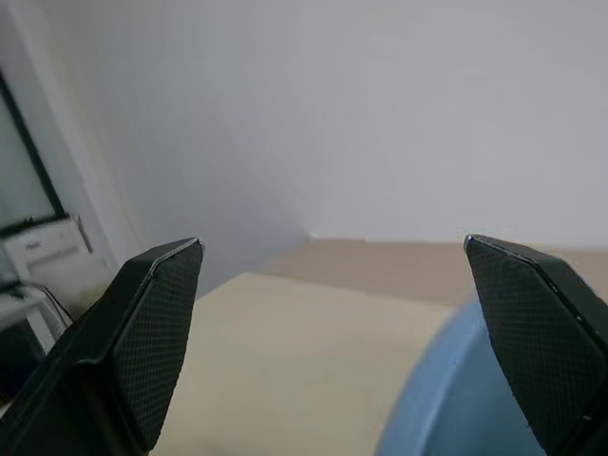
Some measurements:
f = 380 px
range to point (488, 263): 0.09 m
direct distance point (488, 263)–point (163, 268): 0.07 m
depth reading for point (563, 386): 0.06 m
